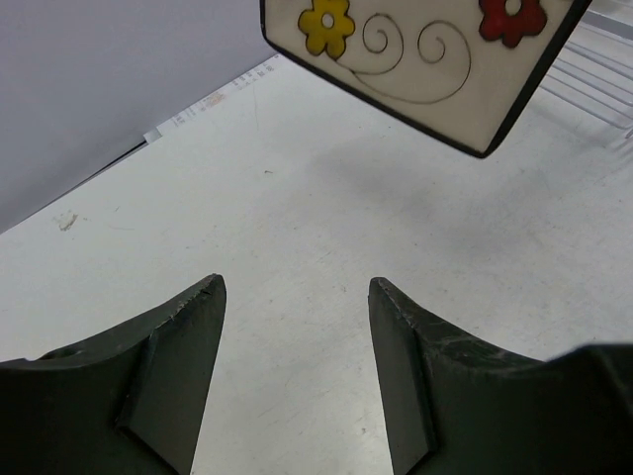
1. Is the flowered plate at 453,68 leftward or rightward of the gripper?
The flowered plate at 453,68? right.
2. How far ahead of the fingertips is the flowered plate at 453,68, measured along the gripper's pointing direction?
14.5 centimetres from the fingertips.
